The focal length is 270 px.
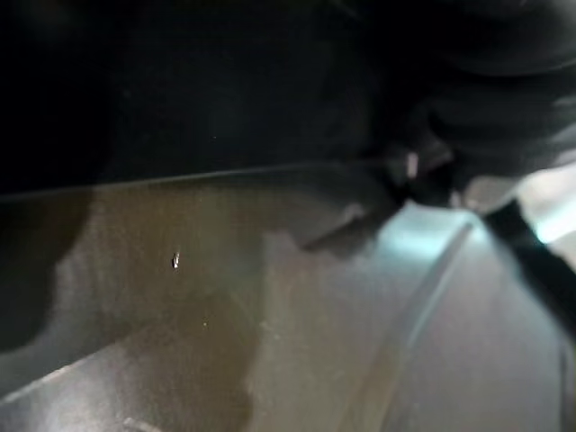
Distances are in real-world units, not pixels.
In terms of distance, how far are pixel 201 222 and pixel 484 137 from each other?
0.552 feet

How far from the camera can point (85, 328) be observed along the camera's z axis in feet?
0.260

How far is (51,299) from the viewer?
0.254 ft

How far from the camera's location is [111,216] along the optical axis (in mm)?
93

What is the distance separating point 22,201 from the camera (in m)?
0.078

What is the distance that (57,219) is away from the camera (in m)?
0.082

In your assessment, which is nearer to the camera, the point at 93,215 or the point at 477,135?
the point at 93,215

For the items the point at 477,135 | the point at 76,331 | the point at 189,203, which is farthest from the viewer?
the point at 477,135

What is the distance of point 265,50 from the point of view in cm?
12.2

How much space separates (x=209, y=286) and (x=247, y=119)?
0.253 feet

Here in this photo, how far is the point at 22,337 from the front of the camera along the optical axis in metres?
0.072

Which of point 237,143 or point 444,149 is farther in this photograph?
point 444,149

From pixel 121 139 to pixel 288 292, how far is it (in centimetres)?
8.7

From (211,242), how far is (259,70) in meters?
0.078

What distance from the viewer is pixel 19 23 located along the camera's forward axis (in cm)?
8.6

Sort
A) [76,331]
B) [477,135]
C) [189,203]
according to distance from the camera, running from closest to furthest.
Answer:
[76,331] < [189,203] < [477,135]

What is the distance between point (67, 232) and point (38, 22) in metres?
0.073

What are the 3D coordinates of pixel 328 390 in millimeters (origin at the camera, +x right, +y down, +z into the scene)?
(14, 71, 117)

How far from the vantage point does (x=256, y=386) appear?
10.2 centimetres

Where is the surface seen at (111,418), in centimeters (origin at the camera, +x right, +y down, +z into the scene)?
(-5.1, 5.4, 7.5)

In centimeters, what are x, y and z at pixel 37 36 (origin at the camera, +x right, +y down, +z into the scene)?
(-7.9, -5.8, 8.2)

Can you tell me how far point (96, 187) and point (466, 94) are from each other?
7.59 inches
